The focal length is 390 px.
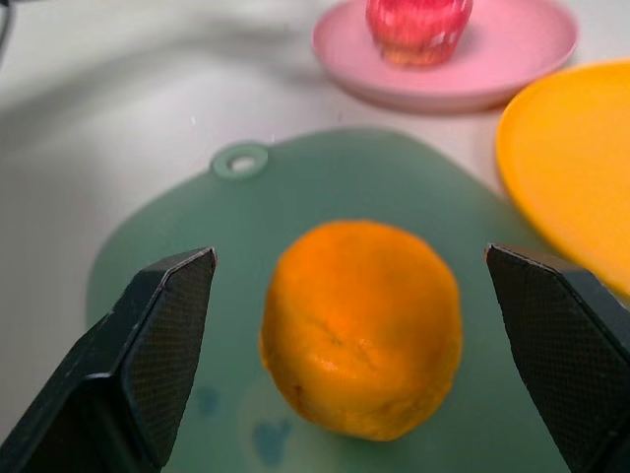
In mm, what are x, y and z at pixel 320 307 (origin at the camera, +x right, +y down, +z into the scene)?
(3, 19, 105)

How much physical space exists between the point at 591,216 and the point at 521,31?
0.184 meters

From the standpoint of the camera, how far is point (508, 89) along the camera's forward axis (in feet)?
0.799

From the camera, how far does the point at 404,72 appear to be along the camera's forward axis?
0.929 feet

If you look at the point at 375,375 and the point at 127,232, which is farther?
the point at 127,232

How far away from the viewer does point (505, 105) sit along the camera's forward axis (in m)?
0.252

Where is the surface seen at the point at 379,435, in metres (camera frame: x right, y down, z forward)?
(0.019, 0.056, 0.108)

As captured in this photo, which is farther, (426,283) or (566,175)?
(566,175)

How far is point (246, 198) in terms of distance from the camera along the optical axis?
0.719 ft

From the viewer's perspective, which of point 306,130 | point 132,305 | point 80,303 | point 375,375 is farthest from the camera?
point 306,130

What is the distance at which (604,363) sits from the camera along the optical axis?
0.061 m

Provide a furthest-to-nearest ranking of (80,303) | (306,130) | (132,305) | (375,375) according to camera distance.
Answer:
(306,130) > (80,303) > (375,375) > (132,305)

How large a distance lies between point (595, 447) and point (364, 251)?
0.068 meters

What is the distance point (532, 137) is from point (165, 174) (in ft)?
0.723

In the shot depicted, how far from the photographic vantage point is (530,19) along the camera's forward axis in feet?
0.980

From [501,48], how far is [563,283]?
0.275 m

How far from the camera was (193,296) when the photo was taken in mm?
85

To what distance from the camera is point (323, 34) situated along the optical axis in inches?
12.83

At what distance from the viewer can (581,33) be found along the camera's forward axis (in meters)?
0.295

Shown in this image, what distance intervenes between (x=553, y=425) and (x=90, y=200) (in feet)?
0.812

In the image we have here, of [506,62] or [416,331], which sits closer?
[416,331]

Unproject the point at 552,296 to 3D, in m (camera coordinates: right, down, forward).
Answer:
(0.046, 0.011, 0.073)

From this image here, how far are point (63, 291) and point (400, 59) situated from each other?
26.3 cm
